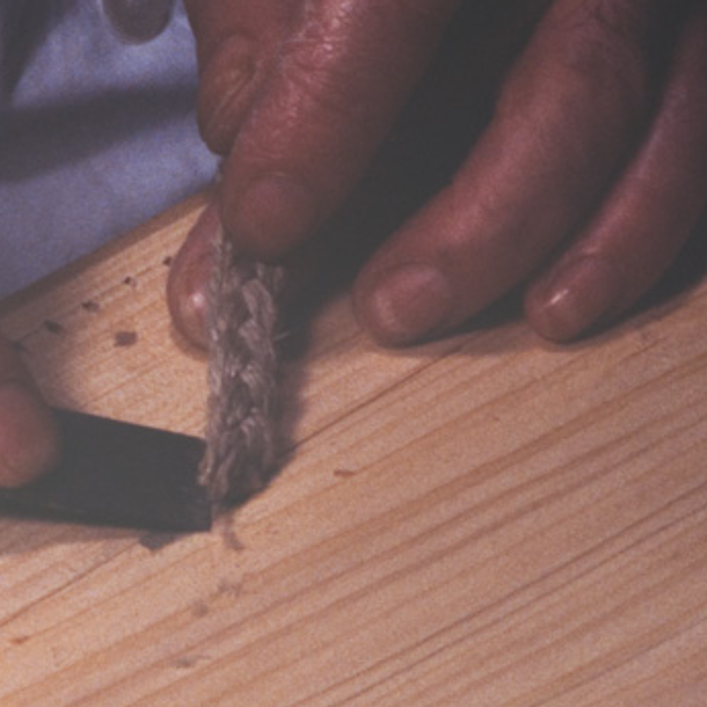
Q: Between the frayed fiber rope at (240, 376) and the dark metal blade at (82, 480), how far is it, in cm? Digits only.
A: 3.6
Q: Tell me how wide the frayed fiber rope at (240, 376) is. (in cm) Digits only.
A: 1.3
